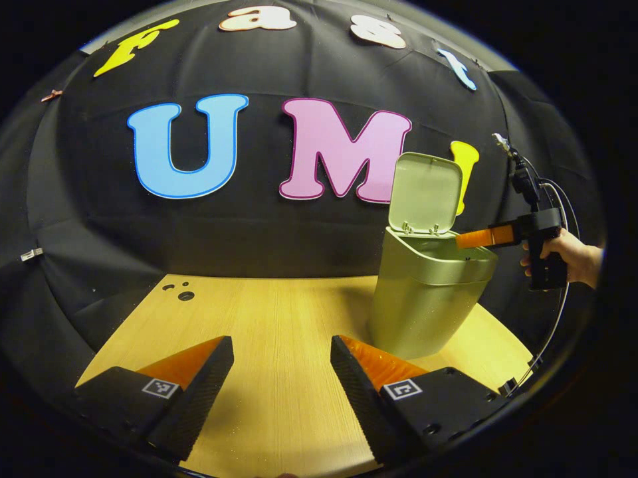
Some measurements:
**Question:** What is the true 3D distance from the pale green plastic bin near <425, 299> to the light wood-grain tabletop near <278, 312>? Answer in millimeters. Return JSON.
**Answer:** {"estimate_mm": 372}

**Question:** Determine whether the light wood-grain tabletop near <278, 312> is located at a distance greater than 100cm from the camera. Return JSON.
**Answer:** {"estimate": false}

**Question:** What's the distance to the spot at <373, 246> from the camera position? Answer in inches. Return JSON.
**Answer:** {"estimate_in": 26.2}

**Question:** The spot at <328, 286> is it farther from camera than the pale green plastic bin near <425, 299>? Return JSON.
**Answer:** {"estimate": true}

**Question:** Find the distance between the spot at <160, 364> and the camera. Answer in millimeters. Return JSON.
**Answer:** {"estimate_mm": 77}

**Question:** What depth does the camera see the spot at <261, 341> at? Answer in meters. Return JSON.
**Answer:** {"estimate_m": 0.416}

